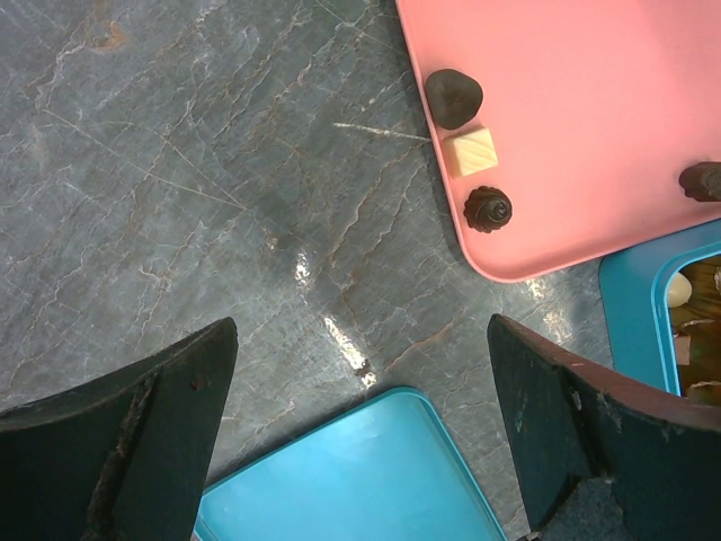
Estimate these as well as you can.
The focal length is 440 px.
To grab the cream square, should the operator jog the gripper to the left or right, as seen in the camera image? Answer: right
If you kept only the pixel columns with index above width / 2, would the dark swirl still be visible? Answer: yes
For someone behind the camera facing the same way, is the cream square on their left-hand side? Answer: no
